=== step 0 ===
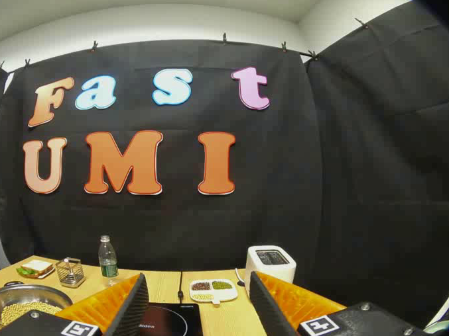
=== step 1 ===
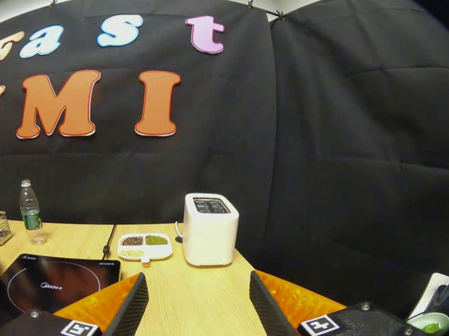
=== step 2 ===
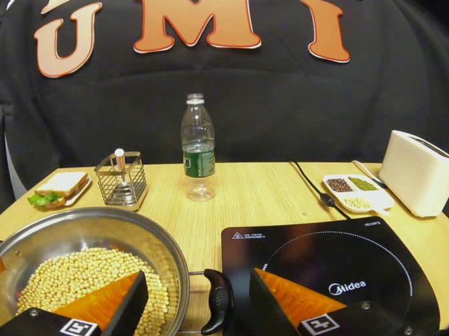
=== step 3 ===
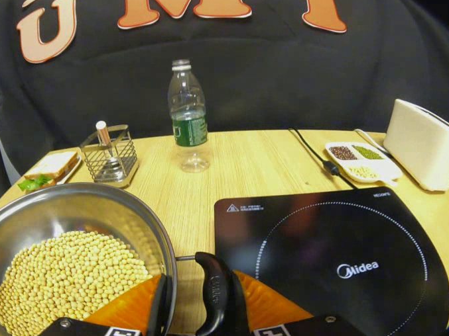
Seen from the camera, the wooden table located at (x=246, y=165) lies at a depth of 0.438 m.
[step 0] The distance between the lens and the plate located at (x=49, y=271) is 0.521 m.
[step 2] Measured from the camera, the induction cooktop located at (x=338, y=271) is 0.198 m away.
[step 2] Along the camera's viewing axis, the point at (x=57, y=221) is 0.228 m out.
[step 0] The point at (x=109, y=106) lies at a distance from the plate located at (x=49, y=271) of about 0.921 m.
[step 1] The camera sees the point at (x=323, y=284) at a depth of 0.719 m.
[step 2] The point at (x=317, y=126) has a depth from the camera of 0.664 m.
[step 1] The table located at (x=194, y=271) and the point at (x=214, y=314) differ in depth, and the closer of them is the point at (x=214, y=314).
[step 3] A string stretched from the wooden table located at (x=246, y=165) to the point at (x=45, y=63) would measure 0.687 m.
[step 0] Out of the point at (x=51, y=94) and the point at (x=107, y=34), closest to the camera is the point at (x=51, y=94).
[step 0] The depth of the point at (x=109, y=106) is 0.926 m.
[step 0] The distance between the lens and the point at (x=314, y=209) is 1.005 m.
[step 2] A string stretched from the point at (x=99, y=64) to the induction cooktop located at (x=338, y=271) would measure 0.776 m.
